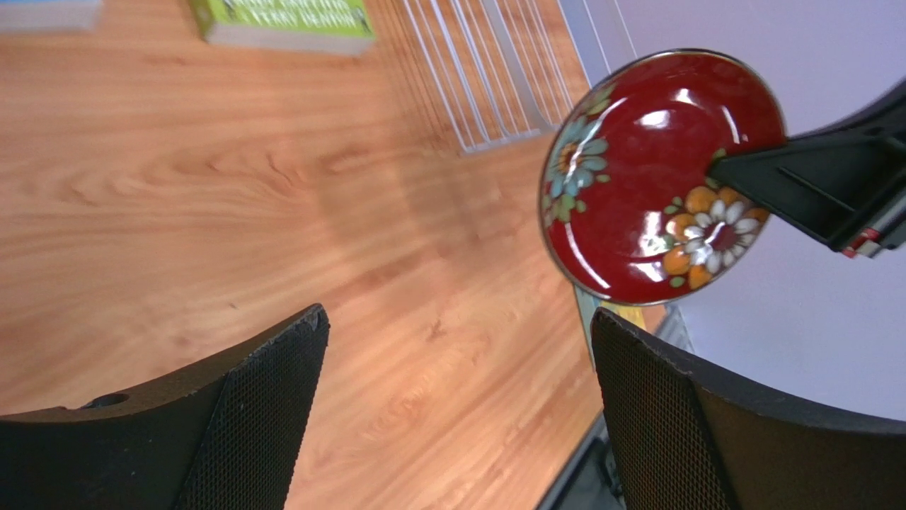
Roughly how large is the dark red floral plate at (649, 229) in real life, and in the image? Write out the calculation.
True size ≈ 15.2 cm
Opposite edges: (630, 304), (688, 50)
Size in the image = √((688 − 630)² + (304 − 50)²) = 261 px
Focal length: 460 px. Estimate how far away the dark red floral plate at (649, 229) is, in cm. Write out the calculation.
Distance = focal length × true size / size in the image = 460 × 15.2 / 261 = 26.8 cm
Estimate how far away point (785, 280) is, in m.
0.724
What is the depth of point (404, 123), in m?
0.419
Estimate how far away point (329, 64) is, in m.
0.371
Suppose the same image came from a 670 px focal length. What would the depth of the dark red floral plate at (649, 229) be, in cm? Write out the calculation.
Distance = focal length × true size / size in the image = 670 × 15.2 / 261 = 39.0 cm
